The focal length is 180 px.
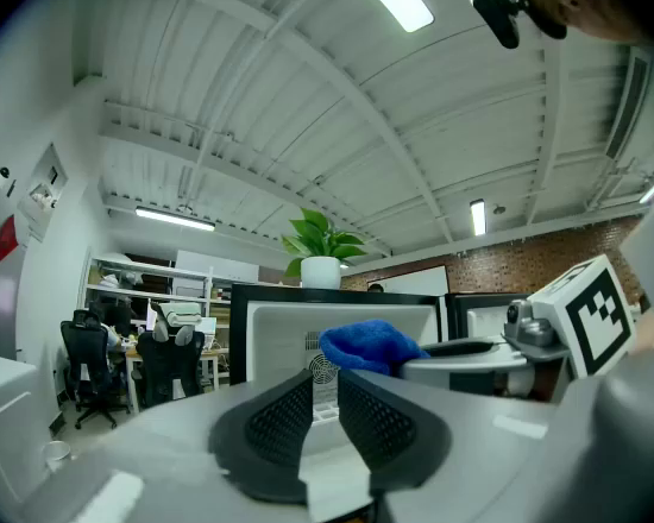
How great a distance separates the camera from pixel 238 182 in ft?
6.717

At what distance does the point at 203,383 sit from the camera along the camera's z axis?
194.3 centimetres

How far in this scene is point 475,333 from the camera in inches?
11.96

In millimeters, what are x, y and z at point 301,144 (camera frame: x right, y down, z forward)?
(-268, -1273, 1774)

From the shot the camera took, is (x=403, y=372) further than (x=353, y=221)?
No

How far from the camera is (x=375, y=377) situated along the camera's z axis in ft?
0.291

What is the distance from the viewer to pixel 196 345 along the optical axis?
115.0 cm

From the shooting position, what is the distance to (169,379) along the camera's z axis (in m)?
0.904

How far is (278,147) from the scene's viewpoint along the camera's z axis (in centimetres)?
180.6

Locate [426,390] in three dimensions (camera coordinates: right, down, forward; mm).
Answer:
(48, 60, 67)

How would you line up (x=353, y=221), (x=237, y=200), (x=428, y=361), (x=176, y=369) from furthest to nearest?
1. (x=353, y=221)
2. (x=237, y=200)
3. (x=176, y=369)
4. (x=428, y=361)

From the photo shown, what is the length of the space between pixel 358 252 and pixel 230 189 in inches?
105.71

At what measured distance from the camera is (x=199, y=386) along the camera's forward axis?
3.651 ft

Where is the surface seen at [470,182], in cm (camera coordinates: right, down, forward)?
(198.9, -114.7, 205.6)

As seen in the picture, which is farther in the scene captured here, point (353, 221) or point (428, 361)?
point (353, 221)

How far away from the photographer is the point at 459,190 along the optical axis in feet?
7.462

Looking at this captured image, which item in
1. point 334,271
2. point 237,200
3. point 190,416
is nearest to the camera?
point 190,416

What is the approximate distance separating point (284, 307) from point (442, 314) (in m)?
0.337

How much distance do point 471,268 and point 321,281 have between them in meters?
4.088

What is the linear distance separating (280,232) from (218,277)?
5.056 feet

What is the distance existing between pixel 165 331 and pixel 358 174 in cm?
253.2

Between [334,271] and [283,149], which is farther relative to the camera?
[283,149]

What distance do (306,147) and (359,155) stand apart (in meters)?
0.603
